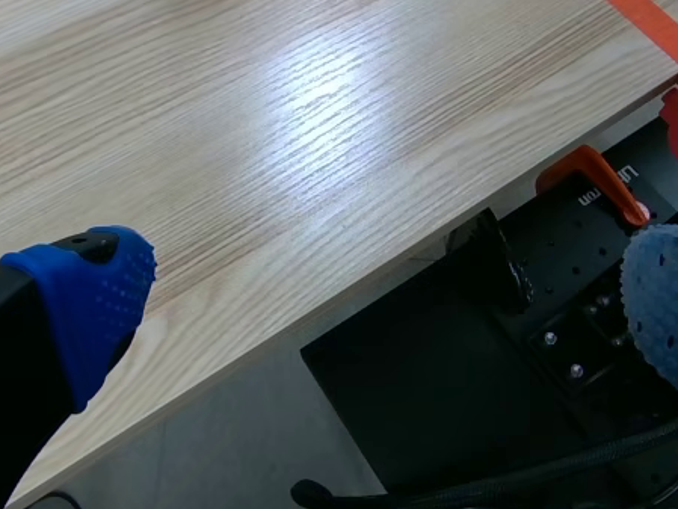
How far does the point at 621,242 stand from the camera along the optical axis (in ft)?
1.592

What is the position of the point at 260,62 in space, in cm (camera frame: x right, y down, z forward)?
(-4.0, -9.7, 29.5)

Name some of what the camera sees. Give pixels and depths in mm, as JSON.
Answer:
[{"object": "table", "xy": [233, 83], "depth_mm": 291}]

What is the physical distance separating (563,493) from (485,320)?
0.135 m

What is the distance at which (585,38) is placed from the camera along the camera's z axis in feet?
0.986

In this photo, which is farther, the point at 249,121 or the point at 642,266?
the point at 249,121

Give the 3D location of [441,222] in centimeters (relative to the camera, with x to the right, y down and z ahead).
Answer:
(4.6, -1.4, 26.4)

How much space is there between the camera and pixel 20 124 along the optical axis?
282mm

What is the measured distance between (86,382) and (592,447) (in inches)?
15.67

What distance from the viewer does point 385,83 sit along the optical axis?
0.954 ft

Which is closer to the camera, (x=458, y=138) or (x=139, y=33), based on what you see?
(x=458, y=138)

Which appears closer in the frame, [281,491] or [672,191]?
[672,191]

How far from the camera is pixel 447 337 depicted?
18.90 inches

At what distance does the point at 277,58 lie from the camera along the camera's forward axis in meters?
0.296

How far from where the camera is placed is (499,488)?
0.415 meters

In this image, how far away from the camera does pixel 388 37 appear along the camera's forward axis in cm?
30.1

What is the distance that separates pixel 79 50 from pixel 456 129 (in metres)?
0.195

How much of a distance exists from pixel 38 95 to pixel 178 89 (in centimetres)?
6.9
